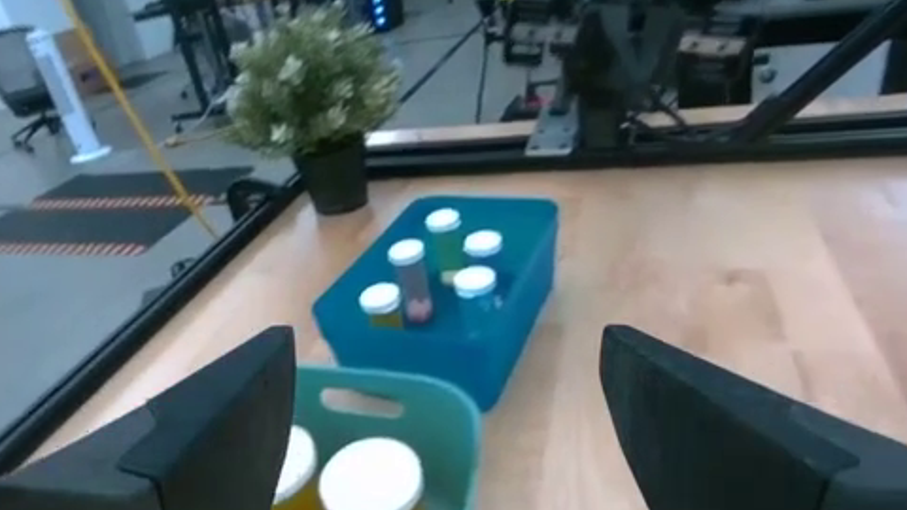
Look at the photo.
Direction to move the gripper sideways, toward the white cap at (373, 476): left.
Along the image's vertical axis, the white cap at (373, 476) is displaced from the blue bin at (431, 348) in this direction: down.
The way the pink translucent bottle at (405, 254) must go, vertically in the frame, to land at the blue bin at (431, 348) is down.
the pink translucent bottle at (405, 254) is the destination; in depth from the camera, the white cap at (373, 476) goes farther
